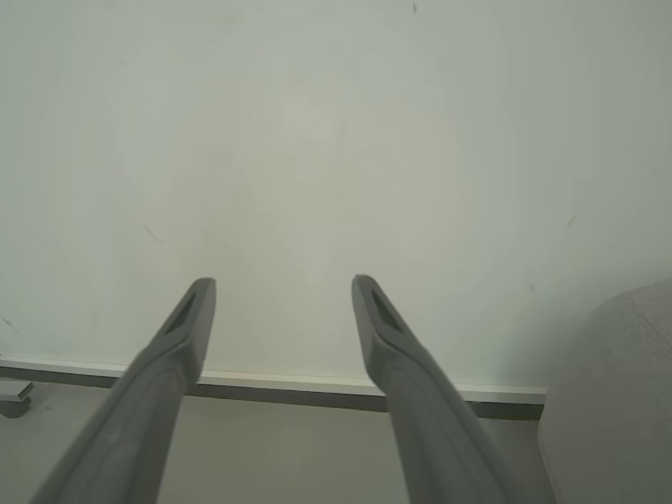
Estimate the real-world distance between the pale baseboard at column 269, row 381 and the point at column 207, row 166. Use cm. 38.0
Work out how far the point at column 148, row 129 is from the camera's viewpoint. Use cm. 43.9
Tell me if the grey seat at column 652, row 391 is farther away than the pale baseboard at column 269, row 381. No.
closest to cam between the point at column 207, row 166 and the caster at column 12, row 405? point at column 207, row 166
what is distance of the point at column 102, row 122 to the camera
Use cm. 44.3
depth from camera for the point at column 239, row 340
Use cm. 57.1
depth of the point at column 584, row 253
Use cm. 43.1
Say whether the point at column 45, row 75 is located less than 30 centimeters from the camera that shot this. No.
